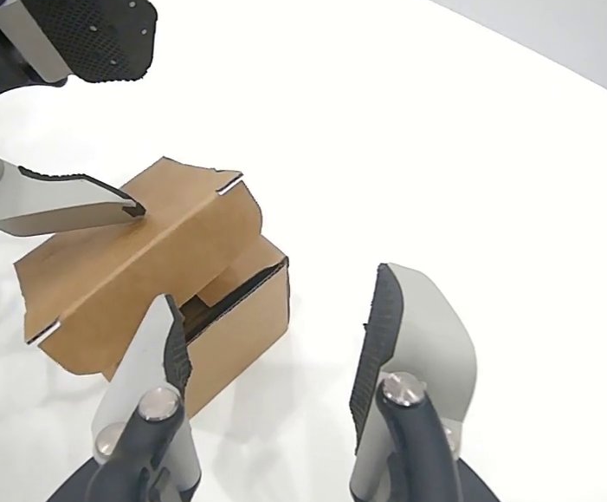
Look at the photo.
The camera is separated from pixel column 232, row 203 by 0.163 metres.
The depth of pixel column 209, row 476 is 0.206 metres.
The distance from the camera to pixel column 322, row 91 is 0.332 metres.
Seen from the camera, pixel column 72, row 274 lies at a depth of 0.154 metres.
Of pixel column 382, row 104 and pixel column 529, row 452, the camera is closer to pixel column 529, row 452.
